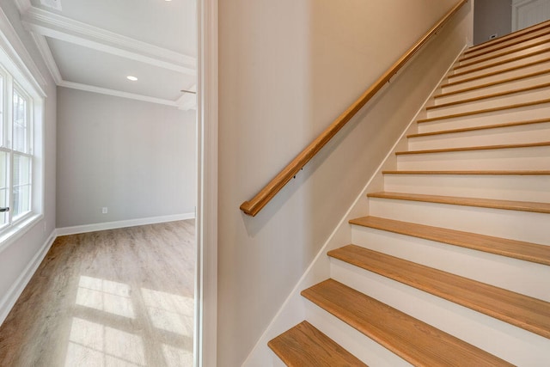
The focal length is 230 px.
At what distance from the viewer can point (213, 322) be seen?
1.04 meters

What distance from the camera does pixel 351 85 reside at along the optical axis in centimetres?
157

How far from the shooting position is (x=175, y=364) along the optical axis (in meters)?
1.38

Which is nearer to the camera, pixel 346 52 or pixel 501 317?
pixel 501 317

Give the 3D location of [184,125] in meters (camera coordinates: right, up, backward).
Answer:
(-2.06, 1.31, -5.21)

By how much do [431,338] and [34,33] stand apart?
4.09m

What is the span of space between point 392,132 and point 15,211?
399 cm

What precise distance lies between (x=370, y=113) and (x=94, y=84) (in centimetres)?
466

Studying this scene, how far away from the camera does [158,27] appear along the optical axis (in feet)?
8.23

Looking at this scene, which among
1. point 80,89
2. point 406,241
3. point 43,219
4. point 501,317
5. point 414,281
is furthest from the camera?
point 80,89

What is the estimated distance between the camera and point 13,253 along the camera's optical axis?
6.98 feet

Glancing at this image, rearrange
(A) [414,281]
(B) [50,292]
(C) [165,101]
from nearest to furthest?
(A) [414,281], (B) [50,292], (C) [165,101]

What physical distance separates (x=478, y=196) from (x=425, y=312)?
0.87 m

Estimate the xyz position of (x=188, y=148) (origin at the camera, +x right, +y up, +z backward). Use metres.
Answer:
(-1.99, 0.81, -5.27)

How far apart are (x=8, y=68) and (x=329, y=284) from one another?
11.0 feet

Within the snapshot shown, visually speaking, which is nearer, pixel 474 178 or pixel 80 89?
pixel 474 178

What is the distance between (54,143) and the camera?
3.70 m

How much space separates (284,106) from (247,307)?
105 centimetres

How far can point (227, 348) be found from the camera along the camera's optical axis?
1087 millimetres

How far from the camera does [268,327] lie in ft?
3.87

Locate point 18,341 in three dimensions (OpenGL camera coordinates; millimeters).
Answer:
(-1733, -1068, -1549)

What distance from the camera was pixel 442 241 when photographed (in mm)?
1133

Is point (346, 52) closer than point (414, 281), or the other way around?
point (414, 281)
